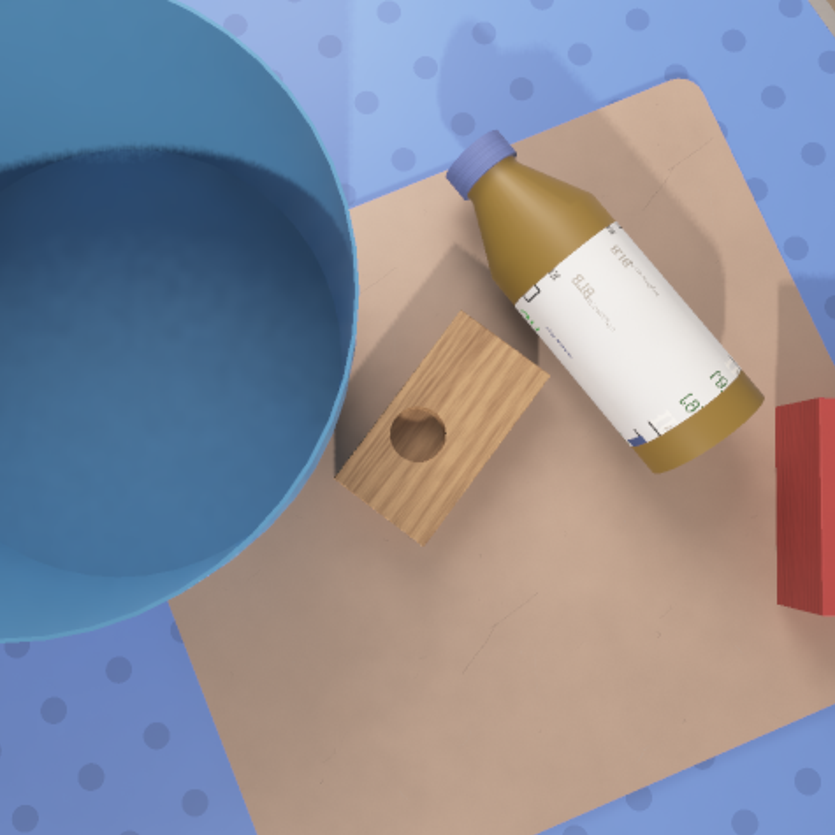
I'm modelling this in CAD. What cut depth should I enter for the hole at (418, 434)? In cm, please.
about 1.2 cm
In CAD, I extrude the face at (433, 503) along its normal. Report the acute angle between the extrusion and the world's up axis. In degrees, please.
about 0°
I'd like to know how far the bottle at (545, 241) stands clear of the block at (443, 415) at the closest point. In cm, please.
about 0.7 cm
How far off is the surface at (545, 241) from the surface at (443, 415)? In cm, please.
about 8.5 cm
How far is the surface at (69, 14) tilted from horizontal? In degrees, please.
about 88°
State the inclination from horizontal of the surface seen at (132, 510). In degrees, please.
about 0°
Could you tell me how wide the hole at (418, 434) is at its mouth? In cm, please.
about 2.5 cm
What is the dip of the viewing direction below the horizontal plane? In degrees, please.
about 82°
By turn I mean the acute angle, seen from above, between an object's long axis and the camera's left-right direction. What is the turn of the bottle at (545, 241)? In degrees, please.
about 51°
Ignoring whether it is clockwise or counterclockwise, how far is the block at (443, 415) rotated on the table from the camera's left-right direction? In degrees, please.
about 53°
